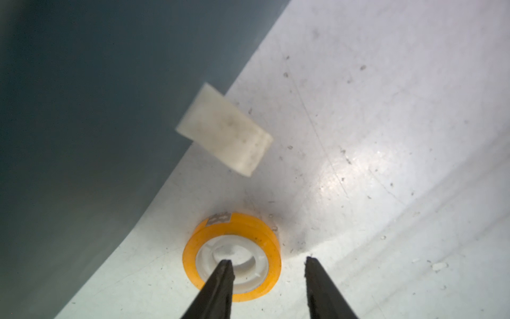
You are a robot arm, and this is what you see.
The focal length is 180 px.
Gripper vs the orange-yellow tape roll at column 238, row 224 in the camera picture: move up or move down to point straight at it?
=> Up, as the camera sees it.
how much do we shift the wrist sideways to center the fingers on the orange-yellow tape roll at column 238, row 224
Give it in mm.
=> For the orange-yellow tape roll at column 238, row 224: 11 millimetres left.
